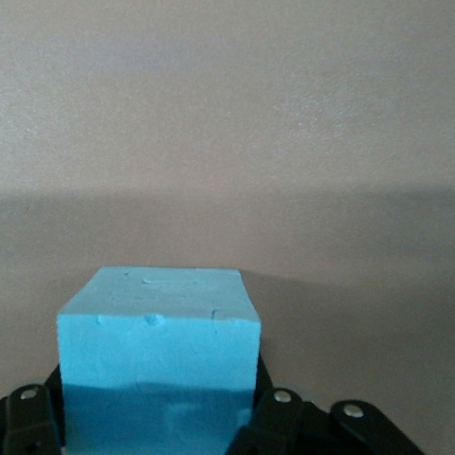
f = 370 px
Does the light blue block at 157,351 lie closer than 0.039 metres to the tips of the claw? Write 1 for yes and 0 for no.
0
